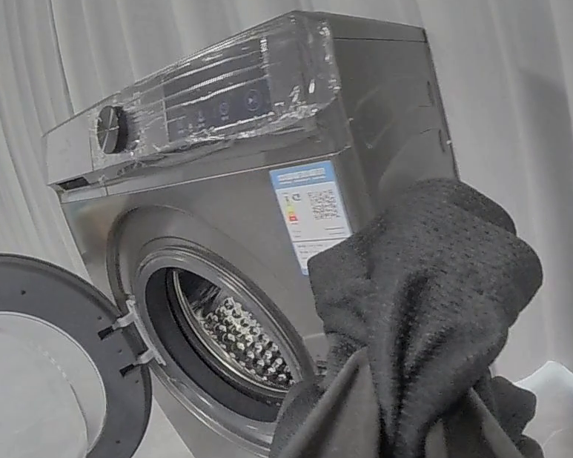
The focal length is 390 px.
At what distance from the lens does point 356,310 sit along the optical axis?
95 millimetres

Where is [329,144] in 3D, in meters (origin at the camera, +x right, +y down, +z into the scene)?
(0.036, -0.073, 0.329)

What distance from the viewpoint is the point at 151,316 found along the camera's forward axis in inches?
27.04

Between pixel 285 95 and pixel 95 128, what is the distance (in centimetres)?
34.5

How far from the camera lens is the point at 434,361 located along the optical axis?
0.07 m

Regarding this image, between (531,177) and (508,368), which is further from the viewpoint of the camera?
(508,368)

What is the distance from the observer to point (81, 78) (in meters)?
1.23

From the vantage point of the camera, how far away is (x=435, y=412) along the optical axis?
0.07m

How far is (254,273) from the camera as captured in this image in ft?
1.51

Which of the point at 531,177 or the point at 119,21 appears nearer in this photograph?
the point at 531,177

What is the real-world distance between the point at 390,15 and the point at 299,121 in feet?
1.65

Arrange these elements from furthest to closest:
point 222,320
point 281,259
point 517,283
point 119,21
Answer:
point 119,21 → point 222,320 → point 281,259 → point 517,283

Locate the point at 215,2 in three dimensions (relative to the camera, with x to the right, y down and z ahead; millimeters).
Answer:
(-213, -575, 911)

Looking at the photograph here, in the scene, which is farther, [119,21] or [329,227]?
[119,21]

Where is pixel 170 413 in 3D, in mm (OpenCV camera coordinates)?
(-259, 398, 829)

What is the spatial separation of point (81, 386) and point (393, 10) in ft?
2.92

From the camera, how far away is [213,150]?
40.1cm

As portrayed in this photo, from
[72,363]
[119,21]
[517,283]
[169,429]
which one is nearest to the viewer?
[517,283]

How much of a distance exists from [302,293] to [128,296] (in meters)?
0.41

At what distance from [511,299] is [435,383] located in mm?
24

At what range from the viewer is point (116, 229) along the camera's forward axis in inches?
24.04

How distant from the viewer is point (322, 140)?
33.0 centimetres

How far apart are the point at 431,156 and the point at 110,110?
45.9 cm
